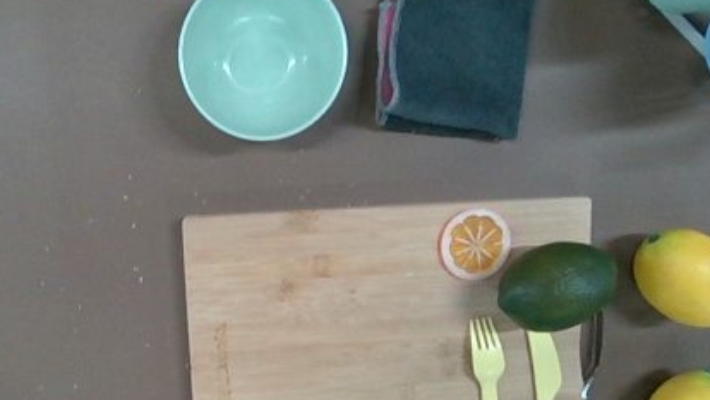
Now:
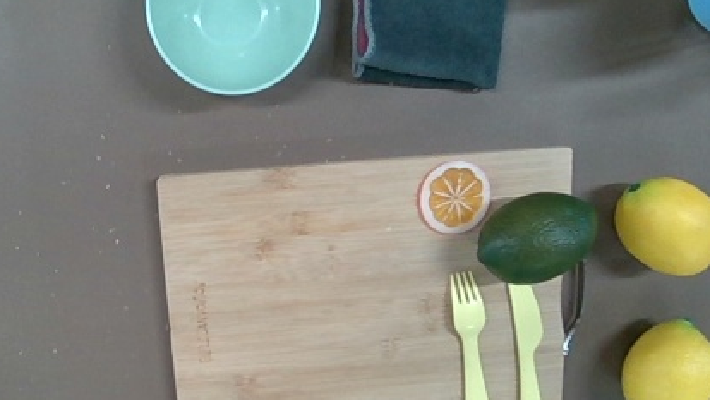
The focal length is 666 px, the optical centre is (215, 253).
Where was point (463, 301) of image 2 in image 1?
[483, 347]
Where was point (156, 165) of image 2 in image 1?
[182, 206]
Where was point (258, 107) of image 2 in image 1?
[283, 152]
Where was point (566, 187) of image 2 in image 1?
[585, 237]
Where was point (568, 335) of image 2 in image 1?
[587, 383]
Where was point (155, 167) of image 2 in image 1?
[180, 208]
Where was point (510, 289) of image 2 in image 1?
[529, 336]
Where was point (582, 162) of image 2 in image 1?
[600, 212]
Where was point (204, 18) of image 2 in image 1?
[233, 65]
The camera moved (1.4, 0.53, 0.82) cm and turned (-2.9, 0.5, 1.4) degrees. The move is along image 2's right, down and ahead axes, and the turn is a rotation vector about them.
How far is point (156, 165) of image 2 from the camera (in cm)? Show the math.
In image 1: (182, 206)
Lens distortion: small
Without the rotation = (182, 206) rotated by (2.9, -0.5, -1.4) degrees = (174, 173)
Shift in x = 174 − 156 = 18 px
Pixels from centre = 174 − 215 = -41 px
Depth = (focal length × move right − pixels from centre × move ahead) ÷ shift = (666 × 1.4 − (-41) × 0.82) ÷ 18 = (932.4 − (-33.62)) ÷ 18 = 966.02 ÷ 18 = 53.7 cm
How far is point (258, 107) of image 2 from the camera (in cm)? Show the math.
In image 1: (283, 152)
Lens distortion: small
Without the rotation = (283, 152) rotated by (2.9, -0.5, -1.4) degrees = (275, 116)
Shift in x = 275 − 258 = 17 px
Pixels from centre = 275 − 215 = 60 px
Depth = (focal length × move right − pixels from centre × move ahead) ÷ shift = (666 × 1.4 − 60 × 0.82) ÷ 17 = (932.4 − 49.2) ÷ 17 = 883.2 ÷ 17 = 52.0 cm
